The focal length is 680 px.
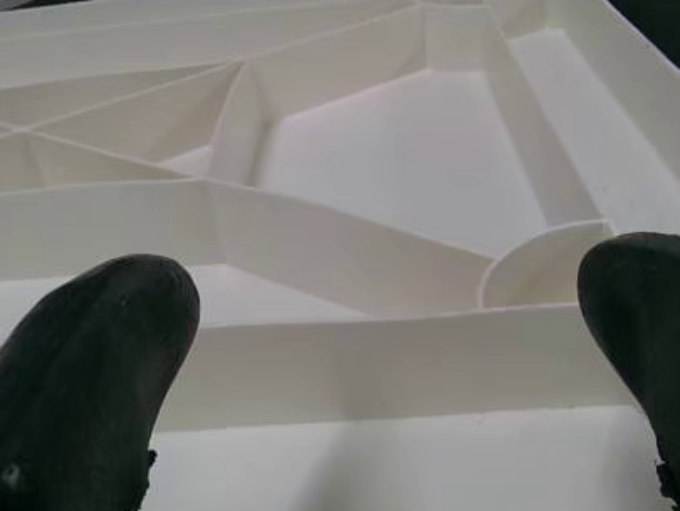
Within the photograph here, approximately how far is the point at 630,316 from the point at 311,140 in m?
0.213

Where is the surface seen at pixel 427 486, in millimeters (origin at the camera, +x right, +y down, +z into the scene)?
(18, 46, 142)

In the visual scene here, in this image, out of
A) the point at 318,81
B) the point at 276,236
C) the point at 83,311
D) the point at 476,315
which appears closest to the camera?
the point at 83,311

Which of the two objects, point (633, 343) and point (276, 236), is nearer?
point (633, 343)

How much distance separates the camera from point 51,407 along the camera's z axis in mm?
65

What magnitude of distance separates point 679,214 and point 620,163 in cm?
3.6

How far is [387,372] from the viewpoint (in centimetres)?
15.3

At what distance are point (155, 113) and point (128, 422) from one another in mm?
235

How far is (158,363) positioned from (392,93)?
10.18 inches

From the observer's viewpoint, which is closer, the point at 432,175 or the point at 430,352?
the point at 430,352

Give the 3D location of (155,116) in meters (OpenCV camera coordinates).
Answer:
(-0.080, -0.061, 0.293)

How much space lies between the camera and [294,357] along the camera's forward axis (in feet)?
0.500

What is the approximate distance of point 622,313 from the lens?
3.69 inches

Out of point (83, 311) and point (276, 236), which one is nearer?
point (83, 311)

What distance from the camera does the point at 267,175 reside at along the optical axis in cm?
26.7

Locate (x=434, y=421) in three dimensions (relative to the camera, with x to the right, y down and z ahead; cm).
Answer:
(2.1, 3.7, 15.6)

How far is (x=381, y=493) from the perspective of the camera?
0.465 ft

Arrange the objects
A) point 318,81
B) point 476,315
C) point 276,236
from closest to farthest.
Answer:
point 476,315
point 276,236
point 318,81

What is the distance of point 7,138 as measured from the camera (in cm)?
26.0

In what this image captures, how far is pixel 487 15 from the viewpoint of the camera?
0.336 metres

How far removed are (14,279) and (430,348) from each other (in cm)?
14.8

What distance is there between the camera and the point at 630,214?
204 mm

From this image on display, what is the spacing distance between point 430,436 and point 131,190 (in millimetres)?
120
